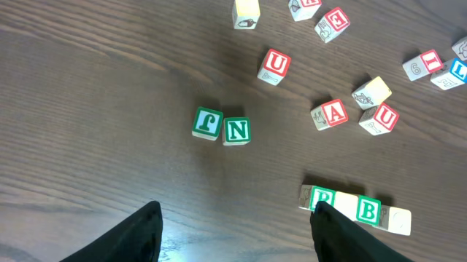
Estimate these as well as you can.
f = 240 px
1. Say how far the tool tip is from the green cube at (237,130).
18.0 cm
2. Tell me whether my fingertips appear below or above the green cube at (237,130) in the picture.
below
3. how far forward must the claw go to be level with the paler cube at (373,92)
23.2 cm
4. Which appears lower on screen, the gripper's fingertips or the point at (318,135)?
the gripper's fingertips
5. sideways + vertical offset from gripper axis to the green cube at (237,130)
right 0.3 cm, down 4.7 cm
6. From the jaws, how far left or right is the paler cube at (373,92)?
right 18.3 cm
